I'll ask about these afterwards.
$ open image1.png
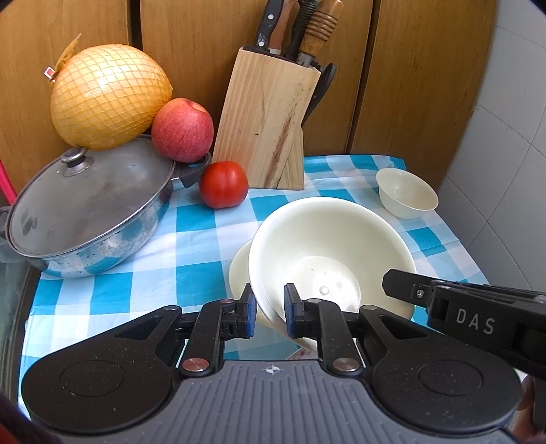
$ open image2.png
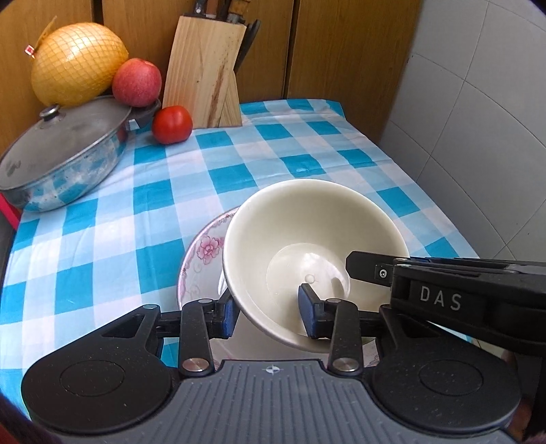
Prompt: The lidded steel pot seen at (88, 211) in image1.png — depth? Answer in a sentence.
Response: The range from the camera to the lidded steel pot seen at (88, 211) in image1.png is 231 mm.

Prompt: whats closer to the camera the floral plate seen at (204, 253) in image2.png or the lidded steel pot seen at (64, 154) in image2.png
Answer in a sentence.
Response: Between the lidded steel pot seen at (64, 154) in image2.png and the floral plate seen at (204, 253) in image2.png, the nearer to the camera turns out to be the floral plate.

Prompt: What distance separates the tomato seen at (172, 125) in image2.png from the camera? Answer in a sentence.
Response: The picture puts the tomato seen at (172, 125) in image2.png at a depth of 358 mm.

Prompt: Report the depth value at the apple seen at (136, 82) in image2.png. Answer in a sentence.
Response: From the lens, the apple seen at (136, 82) in image2.png is about 283 mm away.

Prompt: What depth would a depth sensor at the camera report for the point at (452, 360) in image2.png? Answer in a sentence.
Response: The point at (452, 360) in image2.png appears at a camera distance of 52 mm.

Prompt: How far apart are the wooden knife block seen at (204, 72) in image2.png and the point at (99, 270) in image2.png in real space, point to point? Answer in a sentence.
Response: The distance from the wooden knife block seen at (204, 72) in image2.png to the point at (99, 270) in image2.png is 341 mm.

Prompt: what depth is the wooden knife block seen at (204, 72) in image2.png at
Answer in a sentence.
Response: The camera is separated from the wooden knife block seen at (204, 72) in image2.png by 355 mm.

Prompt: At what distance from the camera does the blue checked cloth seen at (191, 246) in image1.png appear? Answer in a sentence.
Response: The estimated depth of the blue checked cloth seen at (191, 246) in image1.png from the camera is 312 mm.

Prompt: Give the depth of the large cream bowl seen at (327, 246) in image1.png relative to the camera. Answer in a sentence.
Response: The large cream bowl seen at (327, 246) in image1.png appears at a camera distance of 193 mm.

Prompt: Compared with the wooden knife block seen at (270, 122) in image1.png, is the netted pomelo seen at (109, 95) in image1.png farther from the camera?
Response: No

